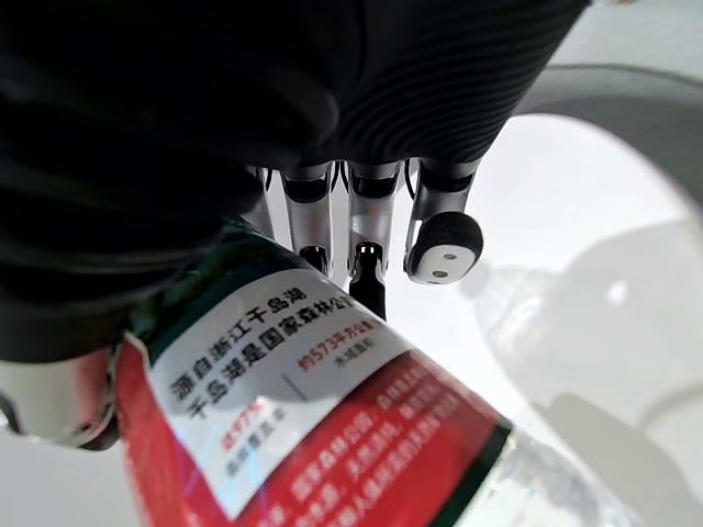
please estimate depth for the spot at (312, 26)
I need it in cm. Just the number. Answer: 4
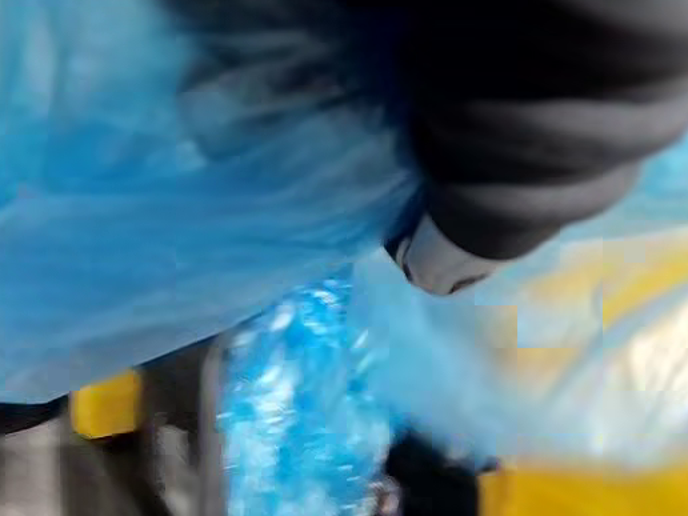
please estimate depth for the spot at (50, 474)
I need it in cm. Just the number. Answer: 49
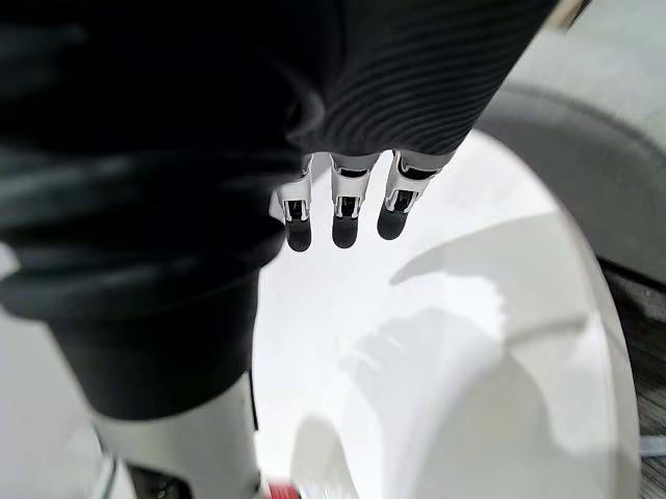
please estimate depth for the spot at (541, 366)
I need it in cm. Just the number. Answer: 17
